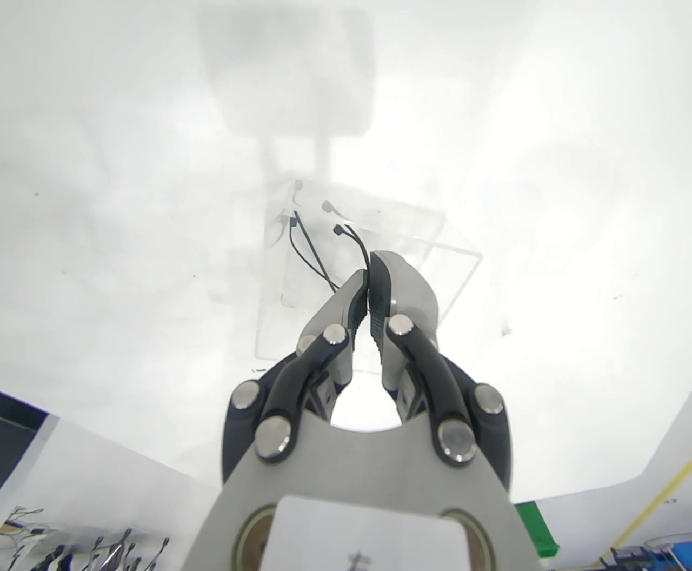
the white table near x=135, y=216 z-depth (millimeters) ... 130
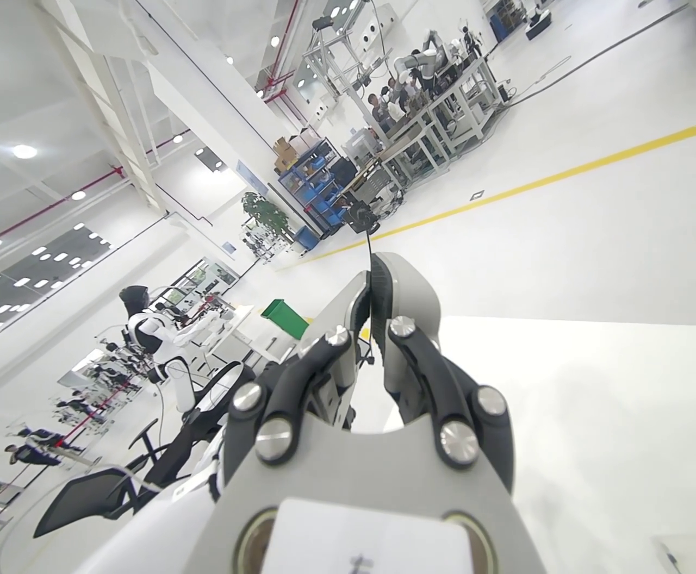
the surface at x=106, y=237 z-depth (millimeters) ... 7021
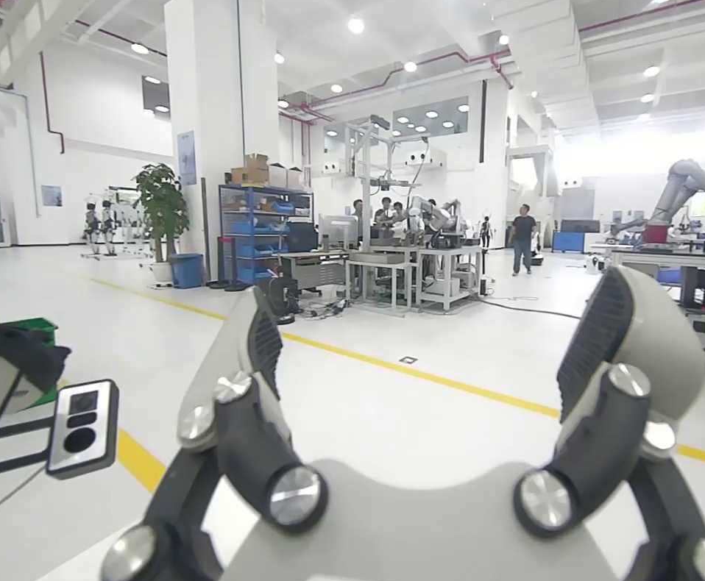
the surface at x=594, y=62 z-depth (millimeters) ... 6316
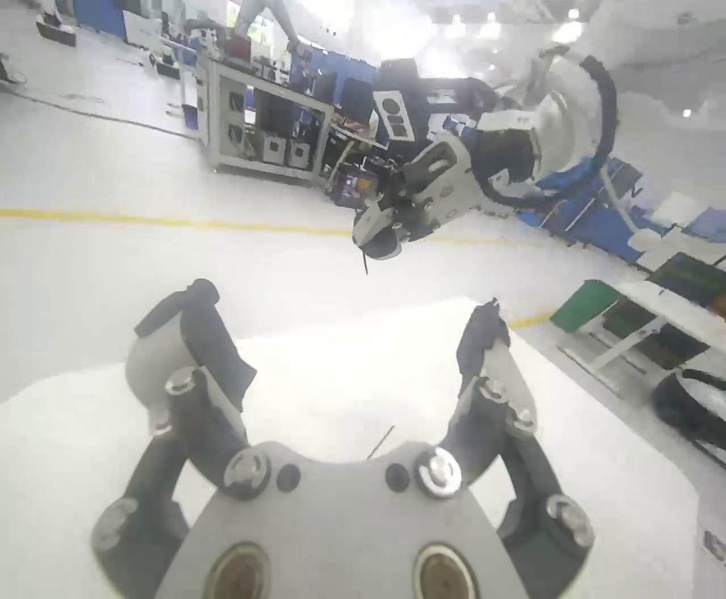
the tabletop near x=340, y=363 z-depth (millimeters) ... 472
